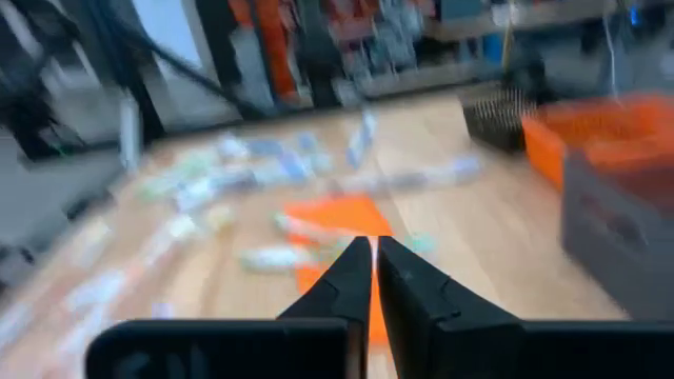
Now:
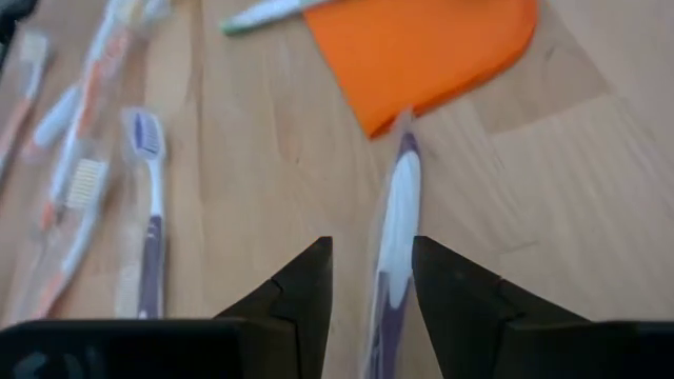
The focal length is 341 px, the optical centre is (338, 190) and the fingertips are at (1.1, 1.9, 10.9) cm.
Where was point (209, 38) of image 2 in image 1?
[230, 267]
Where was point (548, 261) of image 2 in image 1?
out of view
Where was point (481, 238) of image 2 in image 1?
out of view
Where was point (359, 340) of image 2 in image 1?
out of view
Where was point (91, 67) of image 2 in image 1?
[137, 262]
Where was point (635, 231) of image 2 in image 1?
out of view
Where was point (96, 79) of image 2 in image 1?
[138, 272]
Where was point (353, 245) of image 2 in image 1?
out of view
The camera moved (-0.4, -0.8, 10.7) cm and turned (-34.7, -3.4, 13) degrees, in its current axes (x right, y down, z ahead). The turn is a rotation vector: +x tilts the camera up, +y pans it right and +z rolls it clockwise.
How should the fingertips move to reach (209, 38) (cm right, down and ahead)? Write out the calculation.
In image 1: (230, 267)
Lens distortion: small, but the point shifts too little to triangulate reliably
Depth ≈ 23.0 cm
Right of the camera ≈ -8.8 cm
Down from the camera ≈ -10.4 cm
From the fingertips = (right, down, depth) - fingertips = (-8.8, -10.4, 23.0) - (1.1, 1.9, 10.9) = (-9.9, -12.3, 12.1) cm
Between the fingers? no
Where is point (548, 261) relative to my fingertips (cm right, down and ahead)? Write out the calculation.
In image 1: out of view, so can't triangulate
Depth ≈ 11.4 cm
Right of the camera = (x - centre x) × depth / focal length = (548 - 338) × 11.4 / 341 = 7.0 cm
Down from the camera = (y - centre y) × depth / focal length = (261 - 190) × 11.4 / 341 = 2.4 cm
From the fingertips = (right, down, depth) - fingertips = (7.0, 2.4, 11.4) - (1.1, 1.9, 10.9) = (5.9, 0.5, 0.5) cm
Between the fingers? no
